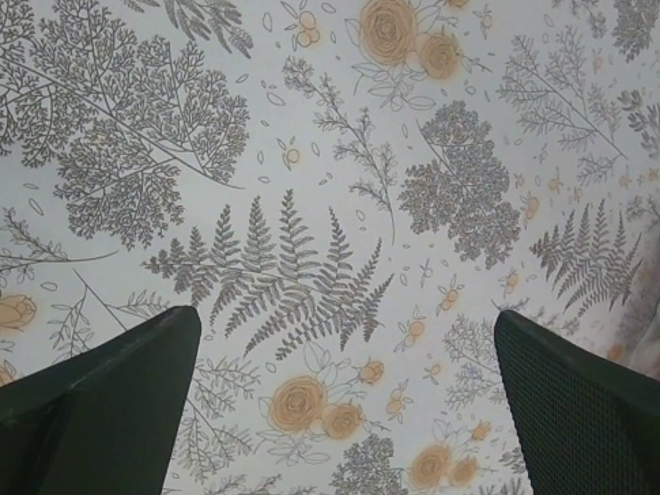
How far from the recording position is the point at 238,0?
26.8cm

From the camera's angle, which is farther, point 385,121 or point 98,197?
point 385,121

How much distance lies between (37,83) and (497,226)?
0.982 ft

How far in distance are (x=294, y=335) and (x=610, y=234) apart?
30.2cm

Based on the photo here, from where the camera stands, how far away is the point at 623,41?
0.404m

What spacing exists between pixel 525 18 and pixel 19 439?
1.235 ft

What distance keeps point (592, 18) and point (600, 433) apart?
0.385 m

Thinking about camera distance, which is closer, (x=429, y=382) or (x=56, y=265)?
(x=56, y=265)

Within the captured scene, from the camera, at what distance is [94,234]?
0.263 meters

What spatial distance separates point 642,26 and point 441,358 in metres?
0.304

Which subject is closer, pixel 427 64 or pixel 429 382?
pixel 427 64

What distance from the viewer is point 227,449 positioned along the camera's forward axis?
329mm

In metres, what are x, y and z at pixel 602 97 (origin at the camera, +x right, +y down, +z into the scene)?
(0.212, -0.117, 0.408)

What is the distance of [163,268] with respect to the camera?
28.3 cm

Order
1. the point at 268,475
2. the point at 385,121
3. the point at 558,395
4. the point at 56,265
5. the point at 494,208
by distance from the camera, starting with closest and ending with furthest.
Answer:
the point at 558,395, the point at 56,265, the point at 385,121, the point at 268,475, the point at 494,208

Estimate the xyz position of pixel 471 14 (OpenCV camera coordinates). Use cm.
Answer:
(8.9, -14.6, 33.3)

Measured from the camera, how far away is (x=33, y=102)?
0.238 meters

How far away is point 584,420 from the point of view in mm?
91

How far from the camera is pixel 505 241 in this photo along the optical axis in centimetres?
39.7

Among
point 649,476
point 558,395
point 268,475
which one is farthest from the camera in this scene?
point 268,475

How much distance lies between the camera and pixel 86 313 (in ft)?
0.888

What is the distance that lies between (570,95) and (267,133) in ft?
0.790

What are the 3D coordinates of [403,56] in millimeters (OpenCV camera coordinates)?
(44, -114, 318)
